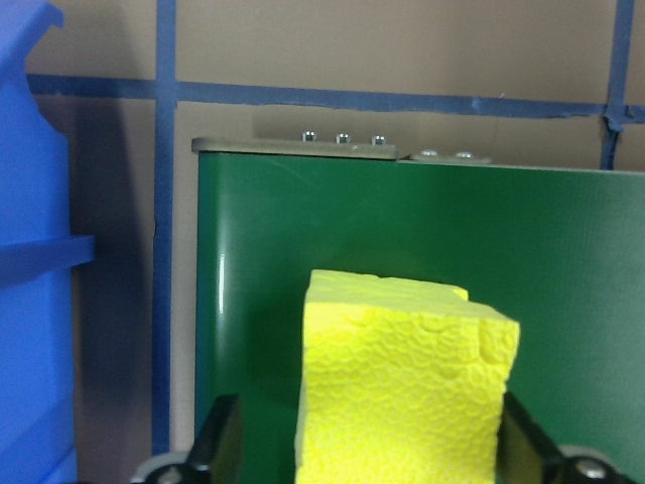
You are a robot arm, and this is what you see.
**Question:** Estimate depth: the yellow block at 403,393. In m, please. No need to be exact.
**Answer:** About 0.13m.

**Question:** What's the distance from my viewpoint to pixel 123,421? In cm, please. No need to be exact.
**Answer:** About 26cm.

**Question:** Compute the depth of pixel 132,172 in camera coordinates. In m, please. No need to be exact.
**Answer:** About 0.25m.

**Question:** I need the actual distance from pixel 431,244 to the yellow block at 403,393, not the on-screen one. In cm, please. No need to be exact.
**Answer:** About 7cm.

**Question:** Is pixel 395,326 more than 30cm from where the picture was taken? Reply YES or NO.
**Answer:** NO.

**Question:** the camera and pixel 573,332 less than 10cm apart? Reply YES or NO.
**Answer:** NO.

